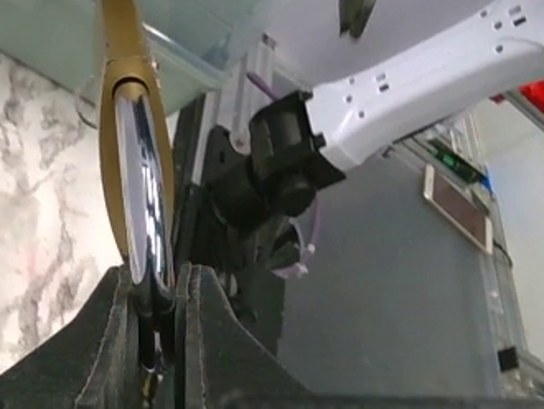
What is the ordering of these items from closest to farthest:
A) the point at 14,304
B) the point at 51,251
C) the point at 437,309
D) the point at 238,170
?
1. the point at 14,304
2. the point at 51,251
3. the point at 238,170
4. the point at 437,309

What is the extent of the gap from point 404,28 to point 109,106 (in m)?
0.749

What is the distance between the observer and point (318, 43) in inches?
34.04

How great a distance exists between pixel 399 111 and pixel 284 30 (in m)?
0.383

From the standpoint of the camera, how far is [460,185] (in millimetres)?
1076

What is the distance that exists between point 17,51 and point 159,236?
484 mm

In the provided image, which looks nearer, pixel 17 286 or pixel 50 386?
pixel 50 386

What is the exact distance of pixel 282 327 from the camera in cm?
63.9

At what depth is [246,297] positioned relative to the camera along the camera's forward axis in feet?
2.027

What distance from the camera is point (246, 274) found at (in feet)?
2.070

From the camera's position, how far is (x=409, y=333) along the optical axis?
78.5cm

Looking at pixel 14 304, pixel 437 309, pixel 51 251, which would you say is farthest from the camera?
pixel 437 309

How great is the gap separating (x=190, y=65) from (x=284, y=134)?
98 millimetres

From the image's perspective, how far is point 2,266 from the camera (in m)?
0.458

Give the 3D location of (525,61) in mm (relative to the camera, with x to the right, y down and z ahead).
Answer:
(178, -102, 481)

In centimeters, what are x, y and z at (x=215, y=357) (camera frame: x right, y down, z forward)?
(-0.8, 2.1, 8.9)

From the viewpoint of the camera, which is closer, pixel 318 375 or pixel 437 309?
pixel 318 375

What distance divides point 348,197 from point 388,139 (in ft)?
0.973

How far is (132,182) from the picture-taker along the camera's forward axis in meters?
0.124

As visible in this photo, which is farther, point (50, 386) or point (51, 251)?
point (51, 251)

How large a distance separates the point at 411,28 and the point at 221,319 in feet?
2.573

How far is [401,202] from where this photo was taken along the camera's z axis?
3.026 feet

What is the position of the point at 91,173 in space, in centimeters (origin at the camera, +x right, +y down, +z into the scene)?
(-16.0, -2.7, 55.8)
